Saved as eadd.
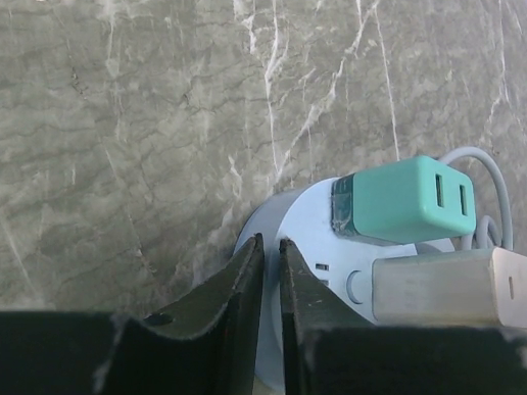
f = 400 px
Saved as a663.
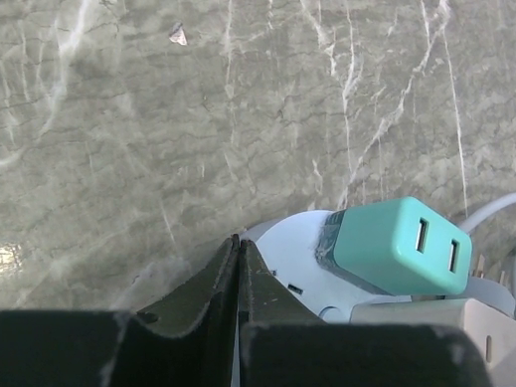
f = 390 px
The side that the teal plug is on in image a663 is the right.
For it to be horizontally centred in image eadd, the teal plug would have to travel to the left.
